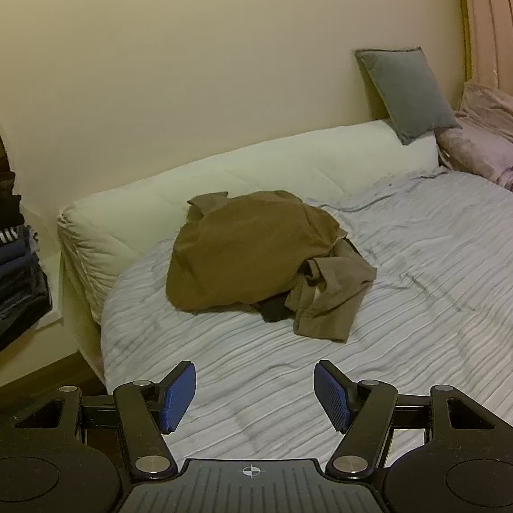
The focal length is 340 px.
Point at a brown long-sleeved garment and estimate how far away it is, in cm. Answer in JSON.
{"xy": [255, 248], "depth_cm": 65.9}
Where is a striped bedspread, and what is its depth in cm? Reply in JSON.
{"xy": [486, 298], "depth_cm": 65.8}
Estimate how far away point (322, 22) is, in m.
0.925
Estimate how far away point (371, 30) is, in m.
1.005
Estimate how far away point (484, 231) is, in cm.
84.7
